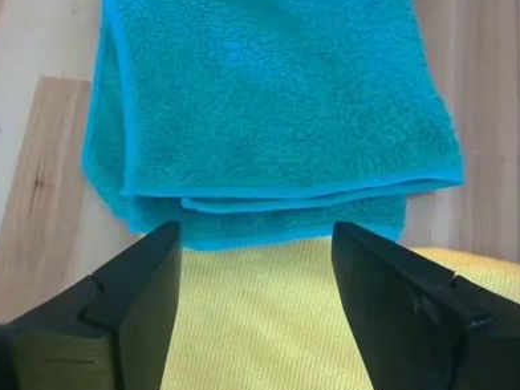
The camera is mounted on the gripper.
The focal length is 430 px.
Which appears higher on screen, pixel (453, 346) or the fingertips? The fingertips
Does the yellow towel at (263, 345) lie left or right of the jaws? Right
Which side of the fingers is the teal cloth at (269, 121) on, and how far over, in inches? Right by 0.5 in
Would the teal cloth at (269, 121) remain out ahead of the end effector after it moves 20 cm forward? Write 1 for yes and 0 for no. 0
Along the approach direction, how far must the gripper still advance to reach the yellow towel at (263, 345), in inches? ~2.4 in
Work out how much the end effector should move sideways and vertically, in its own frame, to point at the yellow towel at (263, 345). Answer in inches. Right by 0.4 in, down by 3.6 in
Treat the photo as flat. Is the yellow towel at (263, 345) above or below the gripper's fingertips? Below
